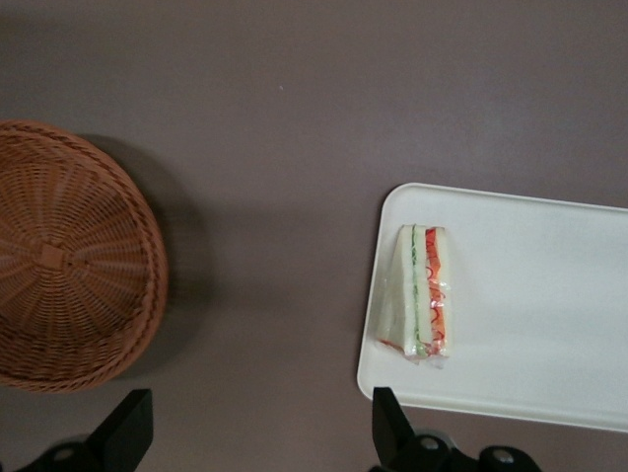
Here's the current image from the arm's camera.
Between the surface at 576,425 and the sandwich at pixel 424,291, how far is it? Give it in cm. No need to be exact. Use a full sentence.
A straight line from the sandwich at pixel 424,291 to the surface at 576,425 would be 29 centimeters long.

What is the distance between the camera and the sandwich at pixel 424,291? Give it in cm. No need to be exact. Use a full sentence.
From where the picture was taken, the sandwich at pixel 424,291 is about 38 centimeters away.

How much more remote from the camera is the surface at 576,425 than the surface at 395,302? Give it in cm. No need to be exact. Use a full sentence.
Compared with the surface at 395,302, the surface at 576,425 is farther from the lens by 6 centimeters.

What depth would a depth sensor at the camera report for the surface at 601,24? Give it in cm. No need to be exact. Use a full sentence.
The surface at 601,24 has a depth from the camera of 39 centimeters.

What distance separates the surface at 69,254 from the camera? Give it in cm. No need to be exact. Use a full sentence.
Relative to the camera, the surface at 69,254 sits at a depth of 43 centimeters.

